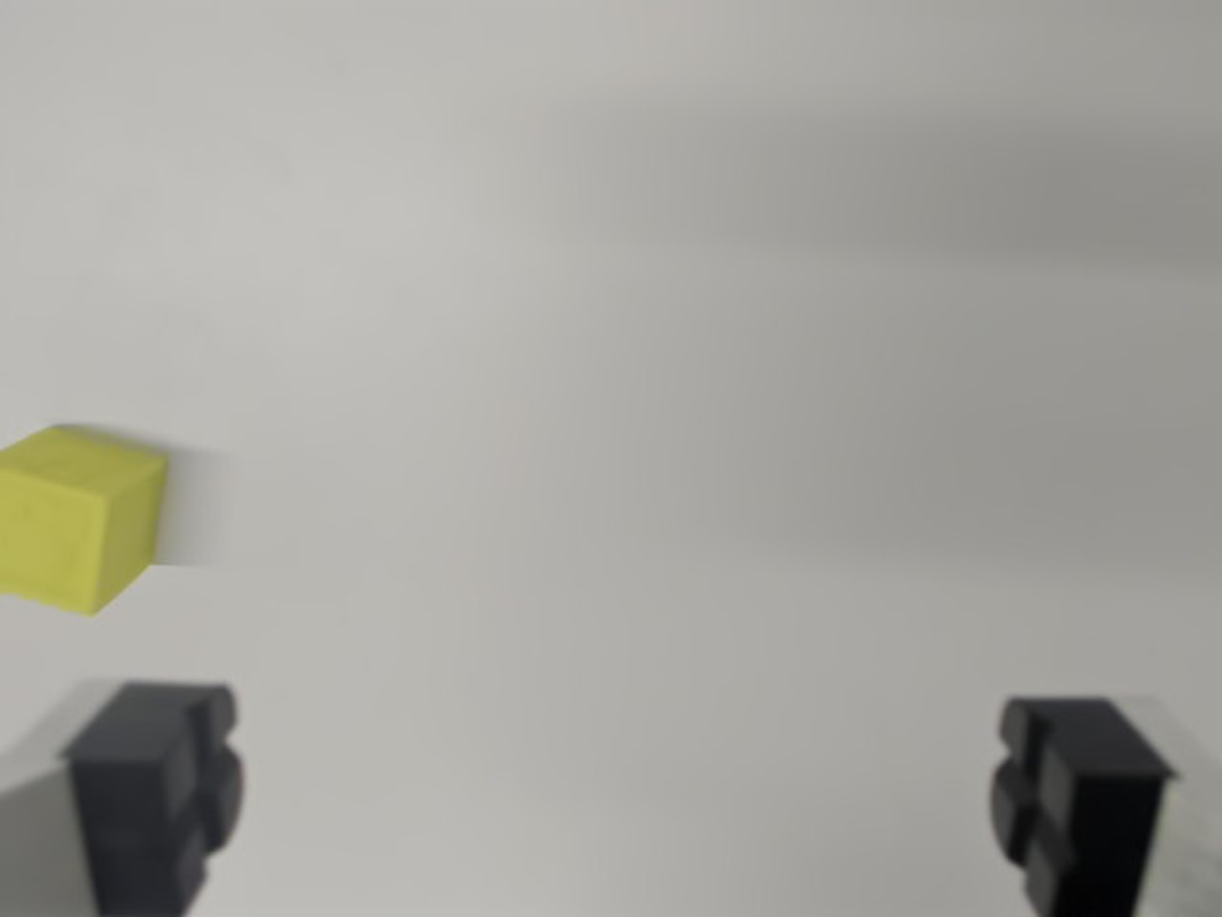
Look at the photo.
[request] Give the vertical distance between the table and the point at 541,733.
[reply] about 0 mm
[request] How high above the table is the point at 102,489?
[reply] about 41 mm
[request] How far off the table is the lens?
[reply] about 411 mm
